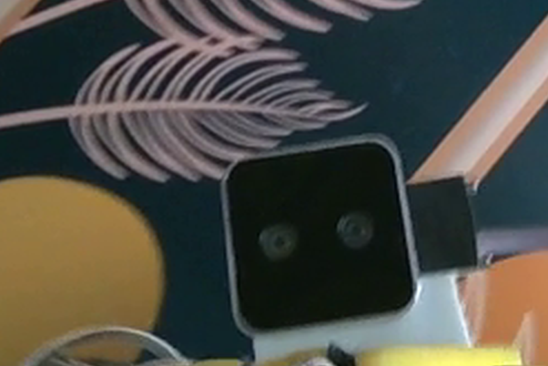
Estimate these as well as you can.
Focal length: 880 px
Q: How big is the black joint at column 442, row 214 along its longest side? Answer in a sentence.
A: Lengthwise, the black joint at column 442, row 214 comes in at around 22 millimeters.
Q: width of the black joint at column 442, row 214? Answer in a sentence.
A: The true width of the black joint at column 442, row 214 is 15 millimeters.
Q: Where along the depth axis is the black joint at column 442, row 214, counting from the camera? Answer in a sentence.
A: The z-distance from the camera to the black joint at column 442, row 214 is 210 millimeters.
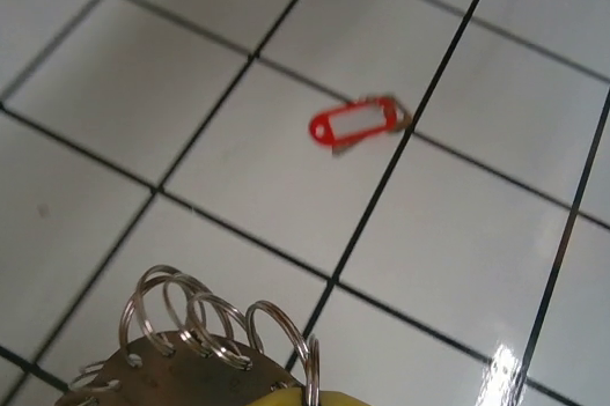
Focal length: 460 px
Q: How big is the red key tag at column 338, row 128 along its longest side? Answer in a sentence.
A: Lengthwise, the red key tag at column 338, row 128 comes in at around 55 millimeters.
Q: width of the red key tag at column 338, row 128? Answer in a sentence.
A: The true width of the red key tag at column 338, row 128 is 22 millimeters.
Q: Where along the depth axis is the red key tag at column 338, row 128, counting from the camera? Answer in a sentence.
A: The z-distance from the camera to the red key tag at column 338, row 128 is 251 millimeters.
